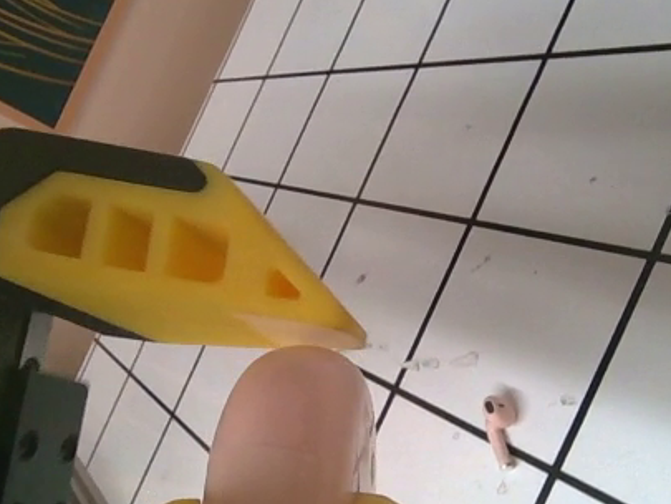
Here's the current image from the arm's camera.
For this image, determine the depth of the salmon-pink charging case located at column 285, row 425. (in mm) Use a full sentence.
The salmon-pink charging case located at column 285, row 425 has a depth from the camera of 88 millimeters.
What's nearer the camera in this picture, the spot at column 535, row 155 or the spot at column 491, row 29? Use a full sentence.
Between the spot at column 535, row 155 and the spot at column 491, row 29, the lens is nearest to the spot at column 535, row 155.
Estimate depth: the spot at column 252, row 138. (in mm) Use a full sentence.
The distance between the lens and the spot at column 252, row 138 is 586 millimeters.
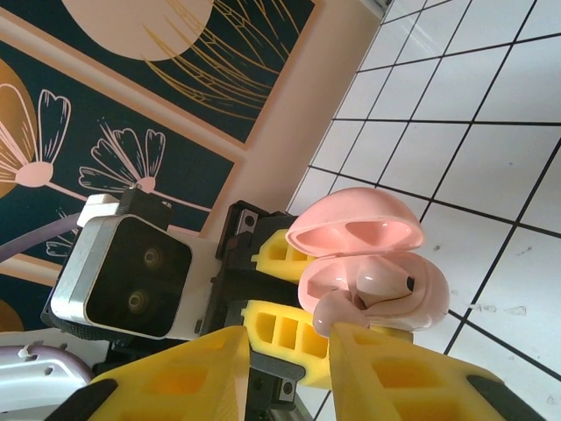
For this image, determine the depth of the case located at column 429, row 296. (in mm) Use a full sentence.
The case located at column 429, row 296 has a depth from the camera of 97 millimeters.
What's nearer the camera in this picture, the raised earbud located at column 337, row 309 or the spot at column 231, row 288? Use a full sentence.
Between the raised earbud located at column 337, row 309 and the spot at column 231, row 288, the lens is nearest to the raised earbud located at column 337, row 309.
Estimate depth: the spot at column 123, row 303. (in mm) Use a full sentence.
The distance between the lens and the spot at column 123, row 303 is 129 millimeters.
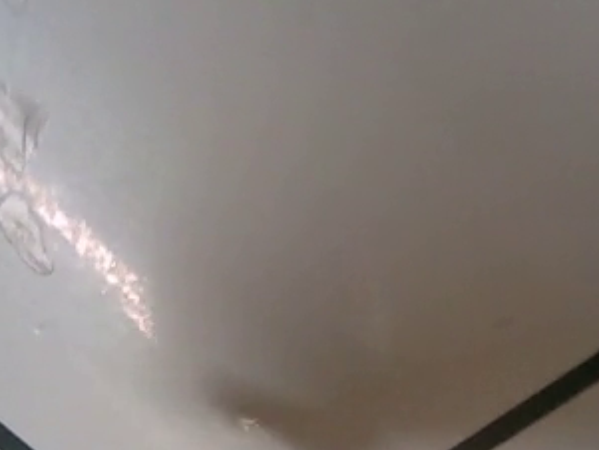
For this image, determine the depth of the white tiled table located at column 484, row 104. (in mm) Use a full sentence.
The white tiled table located at column 484, row 104 has a depth from the camera of 91 millimeters.
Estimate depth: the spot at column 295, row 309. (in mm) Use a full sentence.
The distance between the lens and the spot at column 295, row 309 is 101 millimeters.
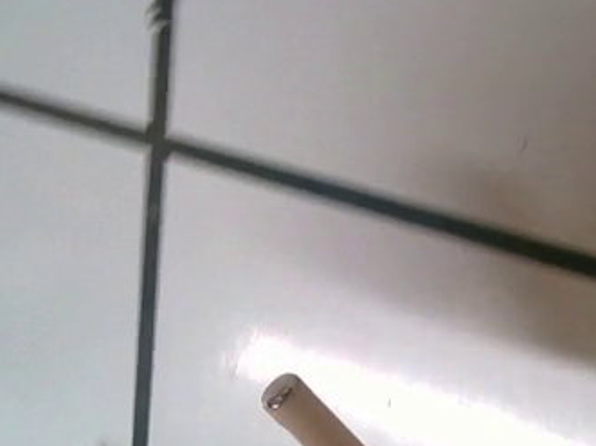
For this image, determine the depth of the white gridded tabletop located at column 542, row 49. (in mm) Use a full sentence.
The white gridded tabletop located at column 542, row 49 has a depth from the camera of 97 millimeters.
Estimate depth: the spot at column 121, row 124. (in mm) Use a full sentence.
The distance between the lens and the spot at column 121, row 124 is 134 millimeters.
